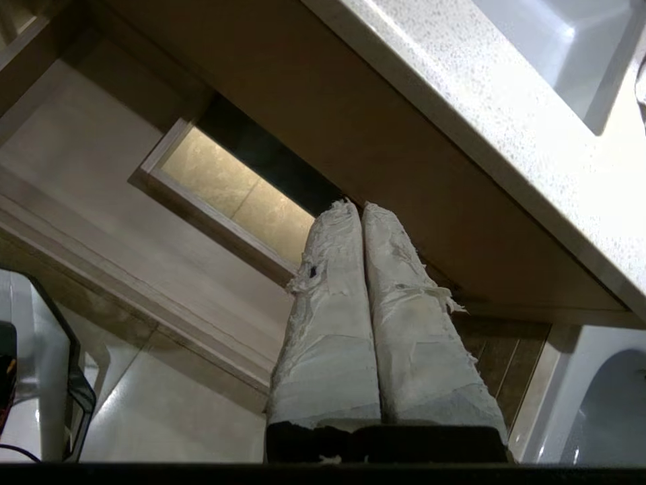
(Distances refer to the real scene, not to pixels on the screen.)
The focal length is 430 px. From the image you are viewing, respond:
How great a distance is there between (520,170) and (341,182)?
0.347 m

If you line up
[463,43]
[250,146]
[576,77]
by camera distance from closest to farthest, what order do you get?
[463,43] < [576,77] < [250,146]

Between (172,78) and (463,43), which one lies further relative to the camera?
(172,78)

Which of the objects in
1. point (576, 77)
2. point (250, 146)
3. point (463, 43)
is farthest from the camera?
point (250, 146)

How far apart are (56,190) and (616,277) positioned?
2.814 ft

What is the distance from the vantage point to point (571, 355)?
0.788 meters

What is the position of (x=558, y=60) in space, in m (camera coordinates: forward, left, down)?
(0.699, -0.380, -0.292)

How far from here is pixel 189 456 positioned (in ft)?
3.361

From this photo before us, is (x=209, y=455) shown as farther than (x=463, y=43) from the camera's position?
Yes

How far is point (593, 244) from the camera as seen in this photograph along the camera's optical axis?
0.501 meters

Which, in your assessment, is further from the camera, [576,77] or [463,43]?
[576,77]

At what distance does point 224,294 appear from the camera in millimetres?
853

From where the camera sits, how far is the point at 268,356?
0.877 m

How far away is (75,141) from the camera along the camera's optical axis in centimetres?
76.2

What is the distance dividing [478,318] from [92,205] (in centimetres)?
81.1

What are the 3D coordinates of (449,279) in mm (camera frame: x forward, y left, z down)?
(881, -255, 74)

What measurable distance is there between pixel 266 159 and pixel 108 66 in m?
0.341

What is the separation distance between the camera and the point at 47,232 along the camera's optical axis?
2.158 feet

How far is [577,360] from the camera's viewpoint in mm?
789

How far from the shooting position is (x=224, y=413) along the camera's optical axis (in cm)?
106.5

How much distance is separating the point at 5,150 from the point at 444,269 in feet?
2.646

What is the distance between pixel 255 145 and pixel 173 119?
0.176 metres

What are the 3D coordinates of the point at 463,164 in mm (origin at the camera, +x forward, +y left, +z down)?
(523, -168, -93)
